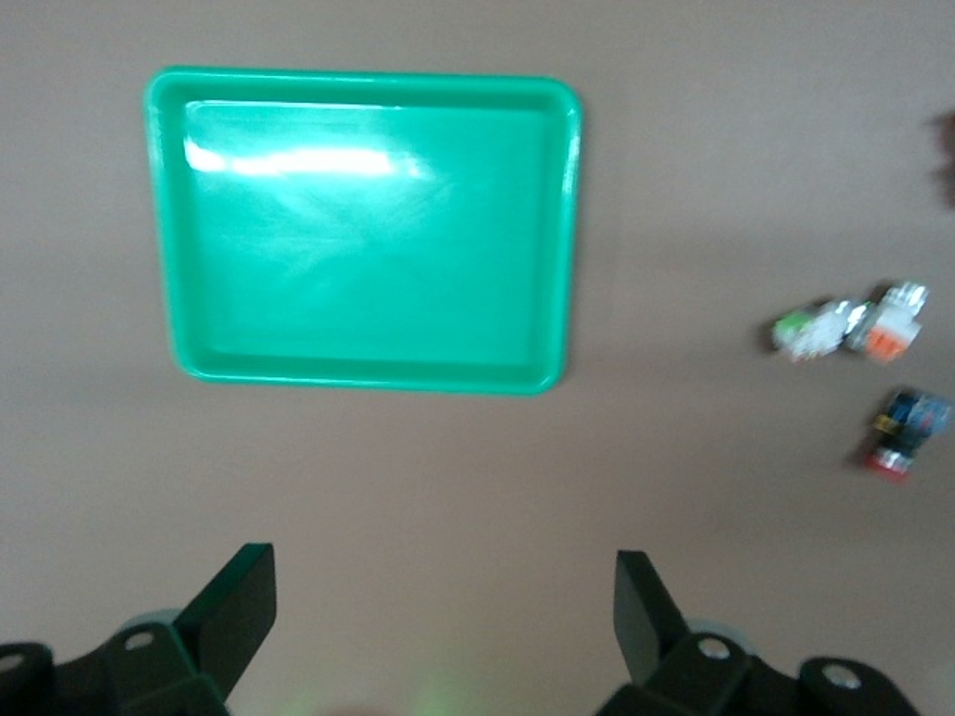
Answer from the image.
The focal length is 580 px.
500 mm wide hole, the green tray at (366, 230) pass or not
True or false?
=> True.
